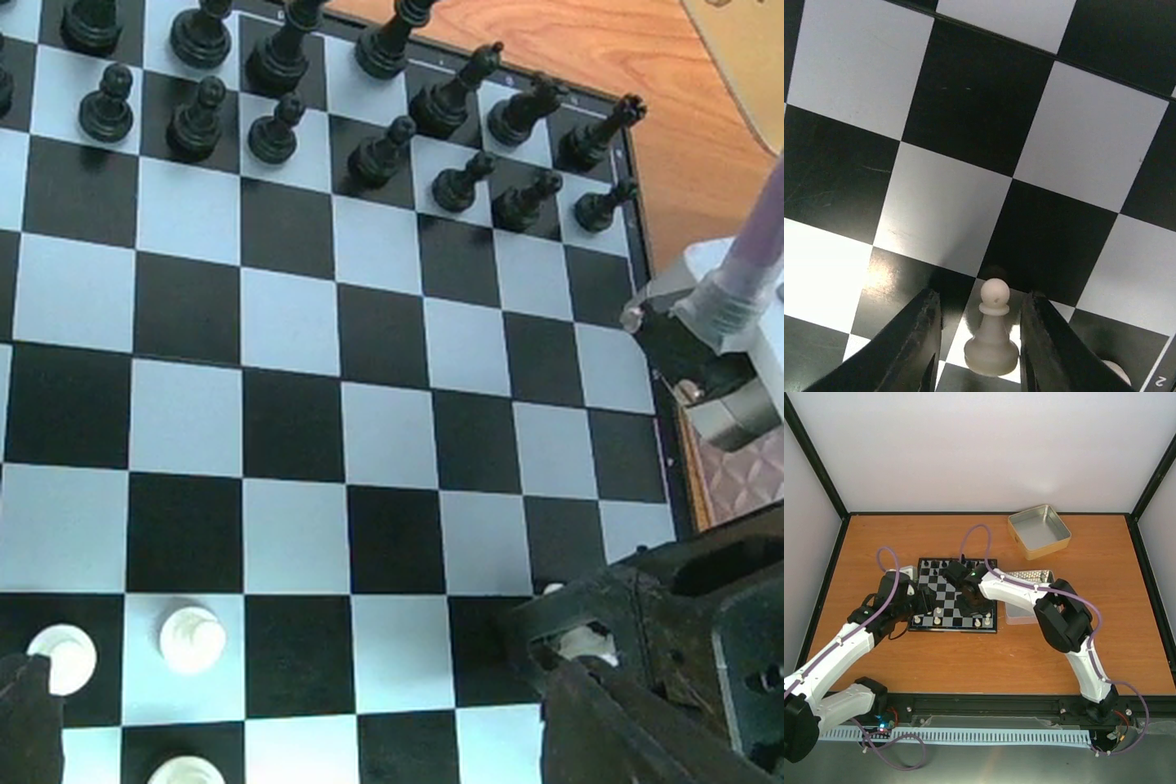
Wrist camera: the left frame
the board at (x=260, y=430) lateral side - Left
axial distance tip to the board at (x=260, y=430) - 13.8 centimeters
